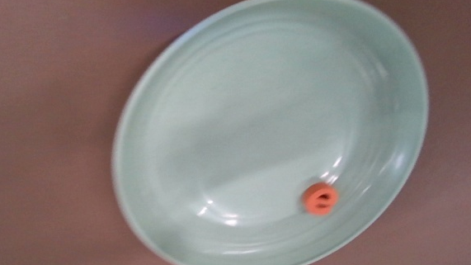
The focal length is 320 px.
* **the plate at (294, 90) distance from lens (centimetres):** 19.8
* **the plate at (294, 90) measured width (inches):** 7.5
